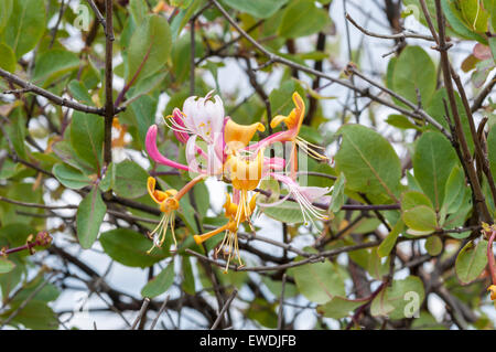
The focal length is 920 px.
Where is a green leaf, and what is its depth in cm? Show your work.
Location: (368, 161)
Edge pixels: (342, 127), (395, 199)
Size in pixels = sqrt((395 - 342)^2 + (199 - 127)^2) = 89 px
Actual size ≈ 3.6 cm
Distance from the camera = focal length * actual size / size in pixels = 920 * 3.6 / 89 = 37.2 cm
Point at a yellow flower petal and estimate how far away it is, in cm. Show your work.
Location: (292, 116)
Edge pixels: (273, 127), (302, 99)
Size in pixels = sqrt((302 - 273)^2 + (127 - 99)^2) = 40 px
Actual size ≈ 1.3 cm
Distance from the camera = focal length * actual size / size in pixels = 920 * 1.3 / 40 = 29.9 cm
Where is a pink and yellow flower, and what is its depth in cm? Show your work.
Location: (232, 164)
Edge pixels: (150, 156), (326, 158)
Size in pixels = sqrt((326 - 150)^2 + (158 - 156)^2) = 176 px
Actual size ≈ 5.8 cm
Distance from the camera = focal length * actual size / size in pixels = 920 * 5.8 / 176 = 30.3 cm
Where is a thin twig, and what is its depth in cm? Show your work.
Location: (224, 309)
Edge pixels: (212, 329), (236, 289)
Size in pixels = sqrt((236 - 212)^2 + (329 - 289)^2) = 47 px
Actual size ≈ 1.7 cm
Distance from the camera = focal length * actual size / size in pixels = 920 * 1.7 / 47 = 33.3 cm
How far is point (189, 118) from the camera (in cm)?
30.8
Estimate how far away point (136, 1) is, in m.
0.380
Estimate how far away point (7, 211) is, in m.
0.480
